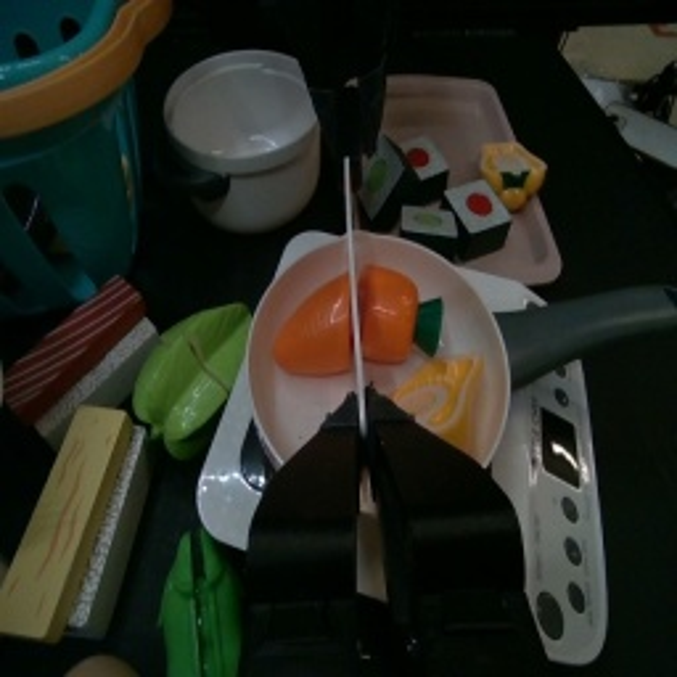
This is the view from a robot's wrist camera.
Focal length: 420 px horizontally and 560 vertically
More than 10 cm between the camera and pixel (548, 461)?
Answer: yep
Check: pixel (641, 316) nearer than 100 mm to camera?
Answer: nope
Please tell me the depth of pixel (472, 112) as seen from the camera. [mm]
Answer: 423 mm
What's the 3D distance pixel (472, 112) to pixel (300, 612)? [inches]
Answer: 17.2 in
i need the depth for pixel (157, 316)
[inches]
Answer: 11.0 in
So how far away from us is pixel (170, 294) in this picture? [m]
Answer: 0.290 m
